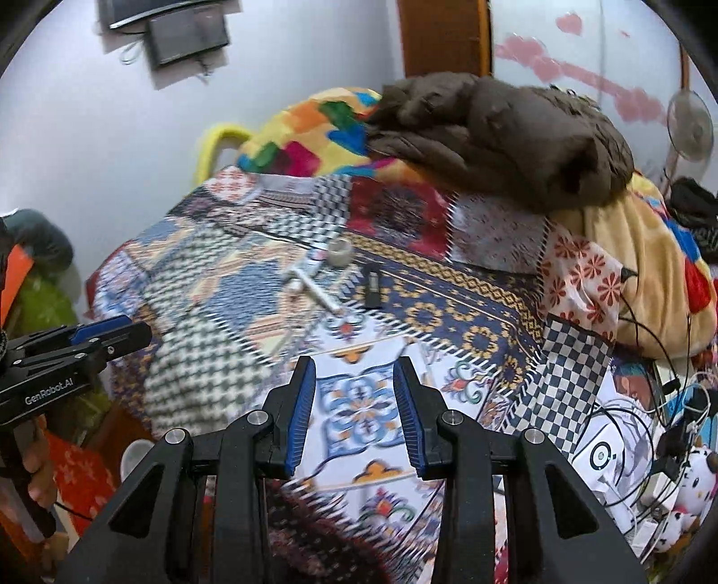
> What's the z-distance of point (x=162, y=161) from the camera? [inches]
37.1in
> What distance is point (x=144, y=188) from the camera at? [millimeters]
926mm
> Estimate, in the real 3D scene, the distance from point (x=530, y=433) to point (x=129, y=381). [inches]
23.1in
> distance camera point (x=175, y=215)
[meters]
0.610m
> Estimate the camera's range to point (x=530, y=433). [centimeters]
6.4cm
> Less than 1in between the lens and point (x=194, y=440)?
nope
